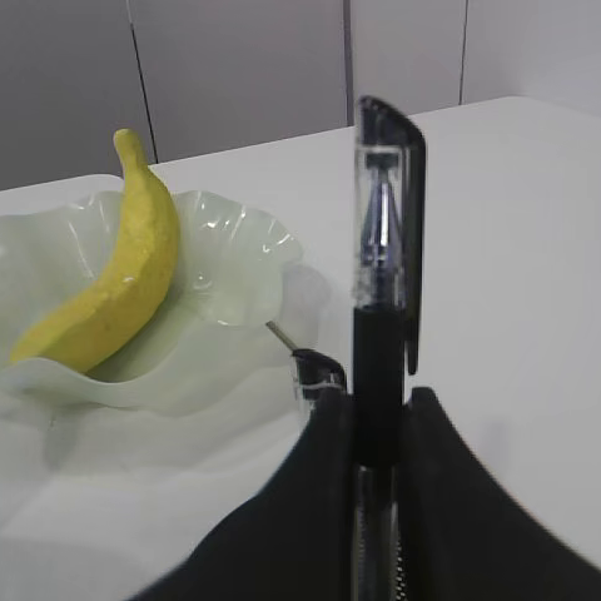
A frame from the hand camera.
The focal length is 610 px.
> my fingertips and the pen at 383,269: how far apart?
3.0cm.
